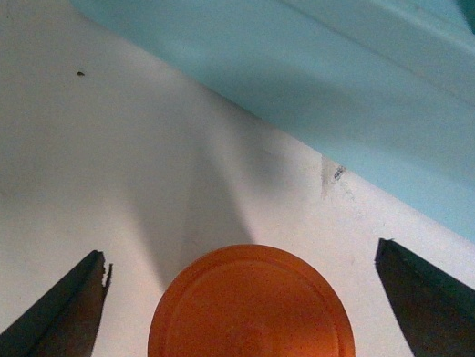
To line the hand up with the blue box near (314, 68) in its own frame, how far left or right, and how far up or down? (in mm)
Move 29 mm to the right and 41 mm up.
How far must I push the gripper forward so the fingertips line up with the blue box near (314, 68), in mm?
That'd be 38 mm.
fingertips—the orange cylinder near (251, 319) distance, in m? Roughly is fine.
I estimate 0.02 m.
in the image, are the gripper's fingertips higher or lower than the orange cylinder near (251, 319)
The gripper's fingertips are higher in the image.
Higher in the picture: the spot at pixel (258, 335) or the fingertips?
The fingertips are higher in the picture.
